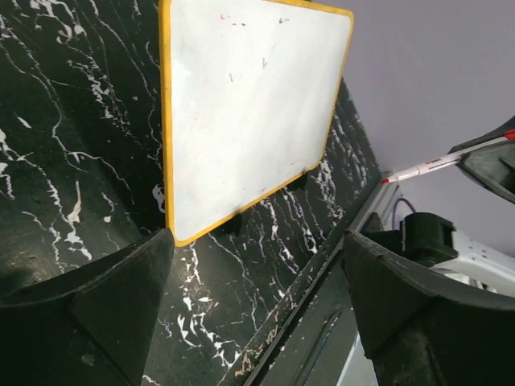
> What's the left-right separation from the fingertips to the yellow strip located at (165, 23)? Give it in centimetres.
The left-right offset of the yellow strip located at (165, 23) with respect to the end effector is 5.6cm left.
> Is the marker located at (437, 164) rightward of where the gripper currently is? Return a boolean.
true
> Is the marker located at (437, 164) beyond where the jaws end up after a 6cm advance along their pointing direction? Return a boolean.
true
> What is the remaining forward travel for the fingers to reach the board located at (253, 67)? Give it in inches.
The gripper's remaining advance to be level with the board located at (253, 67) is 7.1in.
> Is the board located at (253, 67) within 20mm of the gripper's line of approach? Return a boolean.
true
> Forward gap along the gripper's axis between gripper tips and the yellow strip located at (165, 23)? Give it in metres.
Counting only the direction the gripper points, the yellow strip located at (165, 23) is ahead of the jaw tips by 0.121m.
